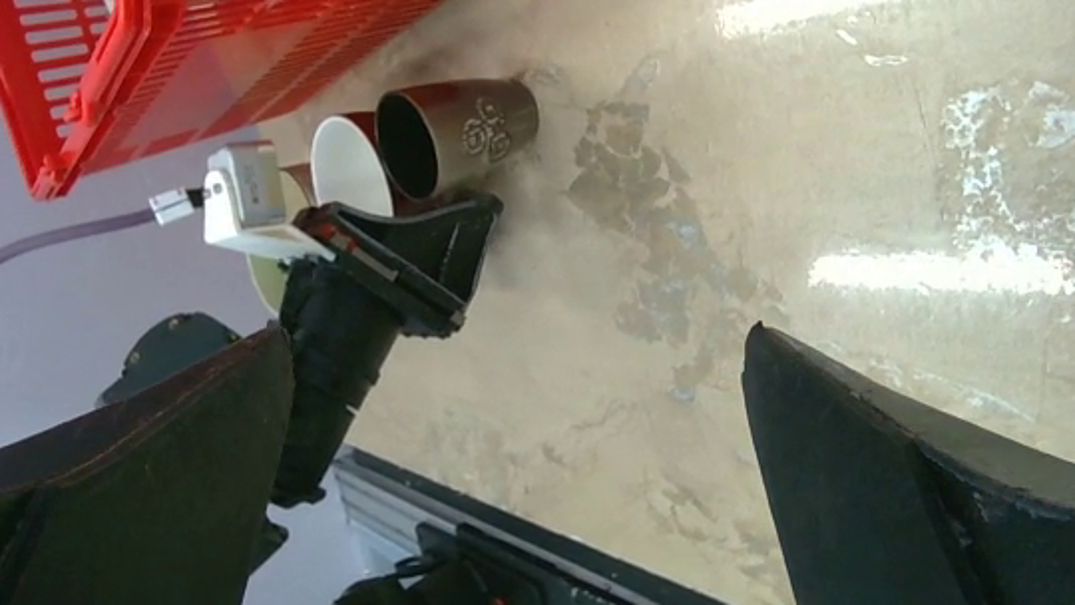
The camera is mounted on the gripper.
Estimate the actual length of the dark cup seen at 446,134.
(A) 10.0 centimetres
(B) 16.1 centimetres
A
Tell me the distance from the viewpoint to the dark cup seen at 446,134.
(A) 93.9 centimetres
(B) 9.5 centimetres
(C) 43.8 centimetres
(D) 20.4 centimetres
C
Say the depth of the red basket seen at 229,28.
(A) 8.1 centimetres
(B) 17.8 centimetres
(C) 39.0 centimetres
C
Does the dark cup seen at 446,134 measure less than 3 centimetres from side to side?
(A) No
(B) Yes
A
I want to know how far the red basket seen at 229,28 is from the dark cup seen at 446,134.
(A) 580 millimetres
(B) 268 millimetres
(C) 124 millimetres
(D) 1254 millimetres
C
